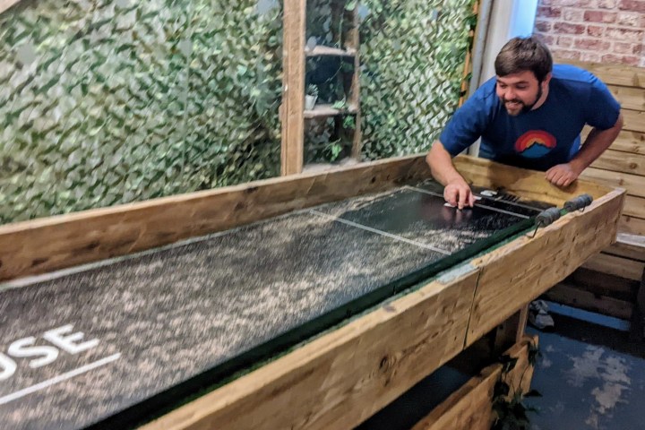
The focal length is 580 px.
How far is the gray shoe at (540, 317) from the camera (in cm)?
308.4
